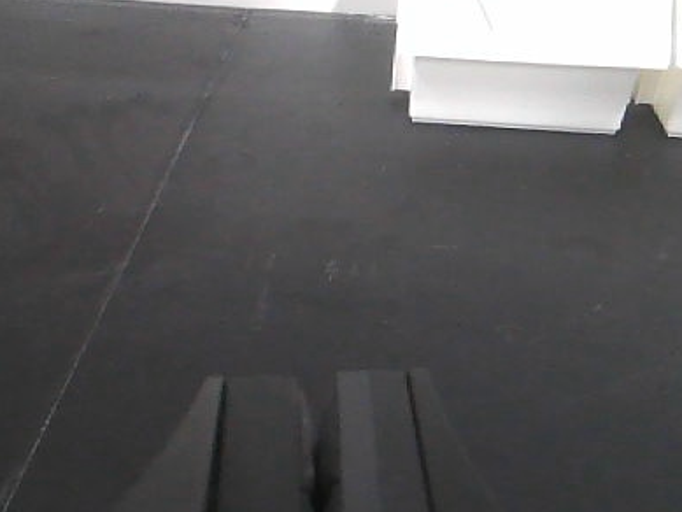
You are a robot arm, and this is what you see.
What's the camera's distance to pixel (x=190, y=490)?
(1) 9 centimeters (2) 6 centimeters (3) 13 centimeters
1
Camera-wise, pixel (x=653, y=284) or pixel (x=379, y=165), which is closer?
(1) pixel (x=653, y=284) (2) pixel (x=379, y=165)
1
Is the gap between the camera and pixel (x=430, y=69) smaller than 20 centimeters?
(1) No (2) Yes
1
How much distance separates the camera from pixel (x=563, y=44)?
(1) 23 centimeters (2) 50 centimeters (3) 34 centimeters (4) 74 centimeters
2
